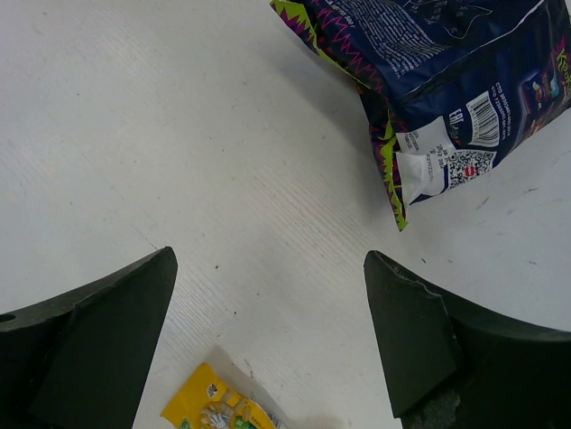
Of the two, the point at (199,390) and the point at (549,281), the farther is the point at (549,281).
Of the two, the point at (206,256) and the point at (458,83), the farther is the point at (206,256).
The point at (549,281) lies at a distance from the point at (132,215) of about 0.342 m.
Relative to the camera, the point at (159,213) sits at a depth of 0.275 m.
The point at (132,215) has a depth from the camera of 0.274 m.
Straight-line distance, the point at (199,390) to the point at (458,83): 0.260 m.
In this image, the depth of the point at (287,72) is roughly 0.288 m.
